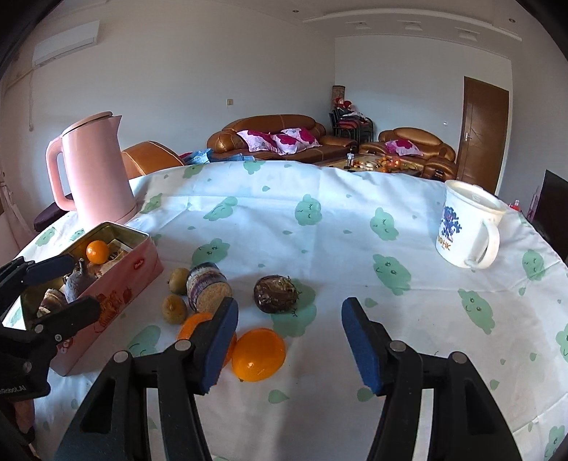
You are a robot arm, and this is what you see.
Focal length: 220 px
real distance the dark wrinkled fruit at (275,293) to the white mug at (468,226): 24 centimeters
measured depth of pixel (429,88): 266 centimeters
the dark wrinkled fruit at (275,293) compared to the bench at (359,226), nearer: the dark wrinkled fruit
camera-nearest of pixel (141,95) and the white mug at (468,226): the white mug at (468,226)
camera-to-pixel (256,152) distance: 223 centimeters
direct distance pixel (295,112)–the bench at (359,226): 368 centimeters
the small orange at (97,252) distance from viewpoint: 24 centimeters
pixel (205,122) or pixel (295,112) nearer camera: pixel (205,122)
